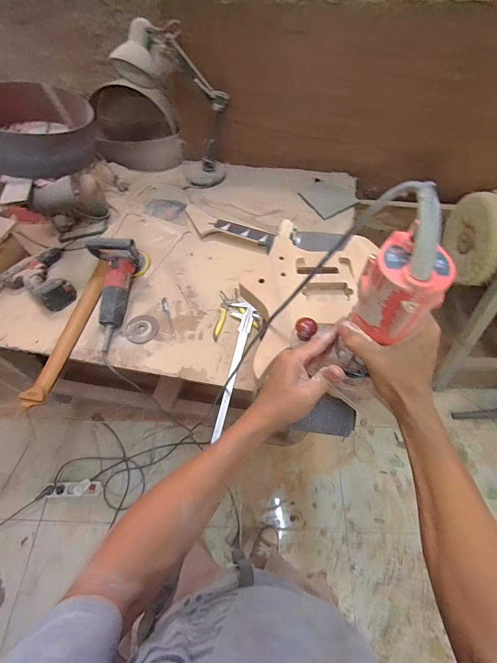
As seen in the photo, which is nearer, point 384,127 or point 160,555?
point 160,555

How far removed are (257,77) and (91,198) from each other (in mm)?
616

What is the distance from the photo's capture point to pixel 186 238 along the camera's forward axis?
1.030 metres

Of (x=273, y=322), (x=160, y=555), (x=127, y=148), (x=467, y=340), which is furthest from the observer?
(x=467, y=340)

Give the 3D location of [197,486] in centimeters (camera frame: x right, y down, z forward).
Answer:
(-5.6, 17.1, 35.1)

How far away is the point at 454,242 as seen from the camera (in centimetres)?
100.6

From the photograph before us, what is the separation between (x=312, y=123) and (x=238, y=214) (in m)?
0.375

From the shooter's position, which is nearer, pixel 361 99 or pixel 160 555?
pixel 160 555

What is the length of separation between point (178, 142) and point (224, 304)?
2.262ft

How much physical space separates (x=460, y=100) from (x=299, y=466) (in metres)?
1.336

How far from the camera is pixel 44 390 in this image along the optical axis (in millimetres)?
758

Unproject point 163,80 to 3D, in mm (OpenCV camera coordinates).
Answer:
(-284, -839, 1066)

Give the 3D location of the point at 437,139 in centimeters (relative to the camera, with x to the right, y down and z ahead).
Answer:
(59.5, -60.6, 100.5)

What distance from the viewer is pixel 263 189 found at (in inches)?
45.37

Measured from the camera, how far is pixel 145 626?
1.412 ft

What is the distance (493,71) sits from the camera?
0.832m

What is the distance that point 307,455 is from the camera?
4.340 ft

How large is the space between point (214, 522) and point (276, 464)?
32.1 centimetres

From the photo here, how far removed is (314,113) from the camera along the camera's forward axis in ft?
3.306

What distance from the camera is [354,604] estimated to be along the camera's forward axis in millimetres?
1089

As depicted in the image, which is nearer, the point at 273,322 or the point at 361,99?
the point at 273,322

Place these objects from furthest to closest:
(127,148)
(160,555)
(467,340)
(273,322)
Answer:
(467,340) > (127,148) > (273,322) > (160,555)

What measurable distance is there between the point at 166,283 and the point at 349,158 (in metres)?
0.785
